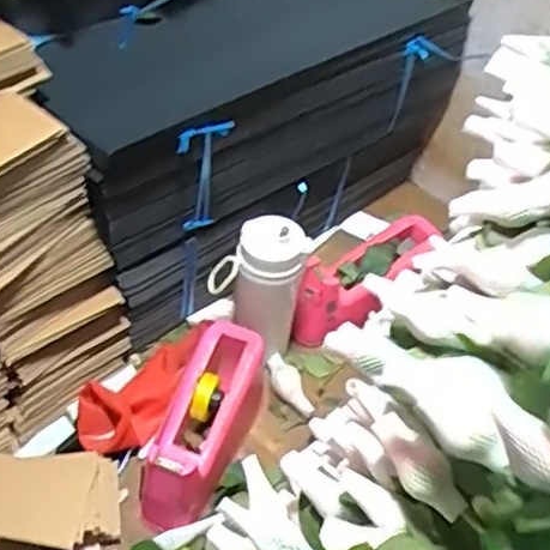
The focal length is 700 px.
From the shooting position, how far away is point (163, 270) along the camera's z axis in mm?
782

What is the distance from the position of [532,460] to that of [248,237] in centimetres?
40.1

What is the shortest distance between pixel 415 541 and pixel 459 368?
128 millimetres

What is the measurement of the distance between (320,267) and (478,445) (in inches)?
16.88

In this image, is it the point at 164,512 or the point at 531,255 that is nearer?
the point at 531,255

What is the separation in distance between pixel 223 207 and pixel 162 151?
0.14 meters

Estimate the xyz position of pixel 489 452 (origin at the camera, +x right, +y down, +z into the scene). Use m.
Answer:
(0.133, 0.110, 0.443)

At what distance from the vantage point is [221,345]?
29.16 inches

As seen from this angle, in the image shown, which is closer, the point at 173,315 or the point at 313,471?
the point at 313,471

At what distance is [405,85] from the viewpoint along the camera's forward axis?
0.88 meters

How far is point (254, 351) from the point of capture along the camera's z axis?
73.4 cm

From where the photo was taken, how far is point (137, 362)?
82.2 cm

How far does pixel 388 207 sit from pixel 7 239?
0.63 meters

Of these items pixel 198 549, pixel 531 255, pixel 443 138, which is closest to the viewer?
pixel 531 255

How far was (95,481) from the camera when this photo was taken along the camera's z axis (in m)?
0.68

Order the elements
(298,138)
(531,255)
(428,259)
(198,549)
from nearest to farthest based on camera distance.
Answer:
1. (531,255)
2. (428,259)
3. (198,549)
4. (298,138)

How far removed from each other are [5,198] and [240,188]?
0.28 metres

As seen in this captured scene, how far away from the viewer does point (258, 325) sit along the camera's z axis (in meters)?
0.80

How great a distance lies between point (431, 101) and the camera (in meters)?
0.94

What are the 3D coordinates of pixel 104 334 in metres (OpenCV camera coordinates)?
(-0.190, 0.067, 0.770)

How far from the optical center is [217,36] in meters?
0.83

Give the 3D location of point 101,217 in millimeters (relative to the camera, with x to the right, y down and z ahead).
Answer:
(-171, -57, 683)

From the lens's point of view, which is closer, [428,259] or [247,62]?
[428,259]
